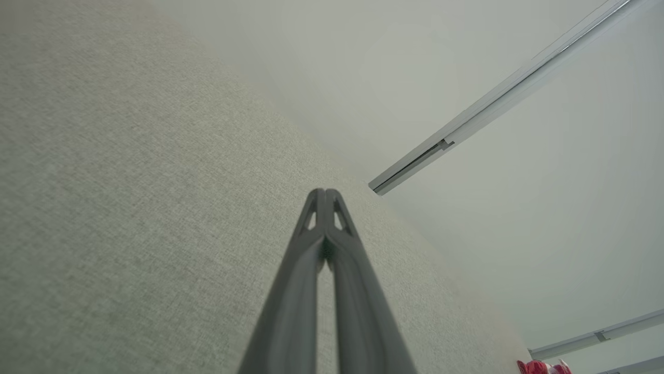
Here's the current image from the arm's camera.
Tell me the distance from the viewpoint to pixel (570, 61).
About 54.8 cm from the camera.
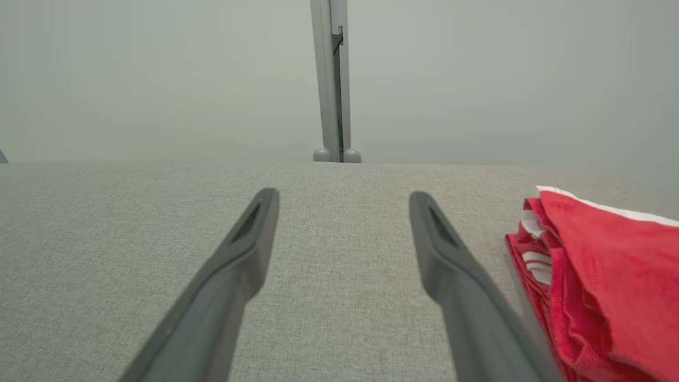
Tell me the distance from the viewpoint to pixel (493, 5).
About 55.1 cm from the camera.
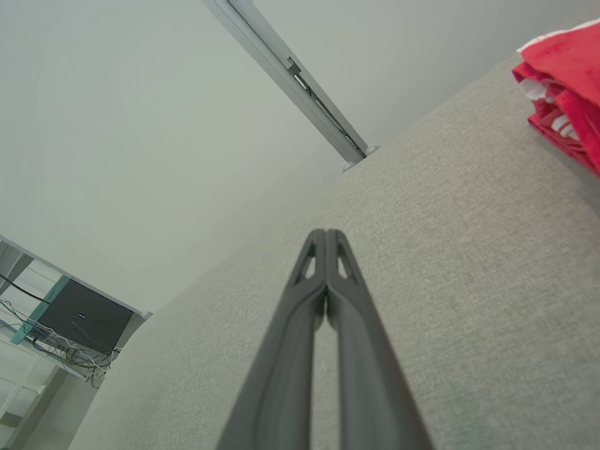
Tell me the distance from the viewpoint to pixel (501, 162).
About 22.2 cm from the camera.
